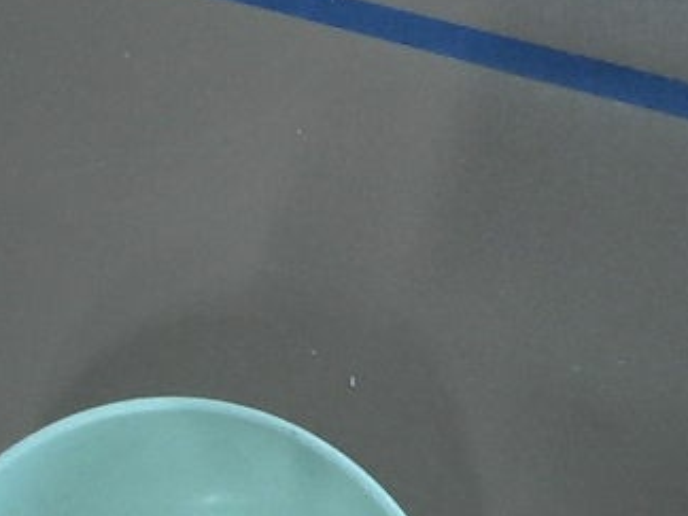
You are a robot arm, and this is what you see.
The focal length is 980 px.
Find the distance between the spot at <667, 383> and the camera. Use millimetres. 284
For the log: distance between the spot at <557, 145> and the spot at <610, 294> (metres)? 0.048
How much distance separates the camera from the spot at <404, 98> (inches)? 12.1
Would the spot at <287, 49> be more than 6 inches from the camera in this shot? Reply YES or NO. YES
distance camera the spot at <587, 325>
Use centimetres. 28.9
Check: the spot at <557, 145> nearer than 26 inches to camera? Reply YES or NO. YES
